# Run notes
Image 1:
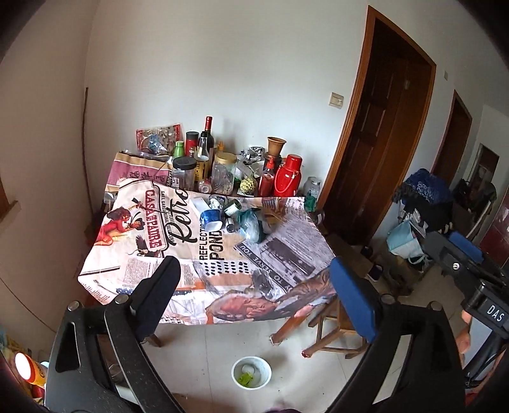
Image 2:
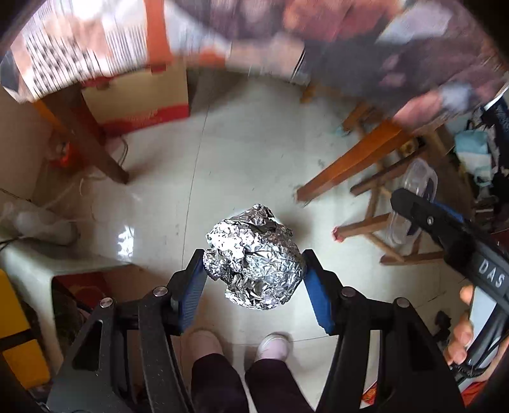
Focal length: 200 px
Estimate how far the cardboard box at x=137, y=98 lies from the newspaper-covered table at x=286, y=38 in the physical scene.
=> roughly 58.3 centimeters
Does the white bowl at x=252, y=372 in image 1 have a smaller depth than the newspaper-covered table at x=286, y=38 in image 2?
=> no
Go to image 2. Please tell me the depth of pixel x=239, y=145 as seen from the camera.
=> roughly 71.1 centimeters
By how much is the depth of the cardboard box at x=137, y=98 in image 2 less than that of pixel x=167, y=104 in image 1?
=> 30.9 centimeters
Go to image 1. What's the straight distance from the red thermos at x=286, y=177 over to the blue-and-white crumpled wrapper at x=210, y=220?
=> roughly 36.8 centimeters
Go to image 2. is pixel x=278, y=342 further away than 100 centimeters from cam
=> no
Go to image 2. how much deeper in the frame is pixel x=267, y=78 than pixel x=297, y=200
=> roughly 13.1 centimeters
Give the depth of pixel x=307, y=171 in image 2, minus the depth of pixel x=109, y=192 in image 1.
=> 17.6 centimeters
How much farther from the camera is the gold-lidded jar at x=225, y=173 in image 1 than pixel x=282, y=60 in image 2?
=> 60.2 centimeters
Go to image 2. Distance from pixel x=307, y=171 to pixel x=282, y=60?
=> roughly 62.8 centimeters
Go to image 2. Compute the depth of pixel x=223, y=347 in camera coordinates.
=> roughly 52.8 centimeters
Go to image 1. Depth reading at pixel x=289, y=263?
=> roughly 54.7 centimeters
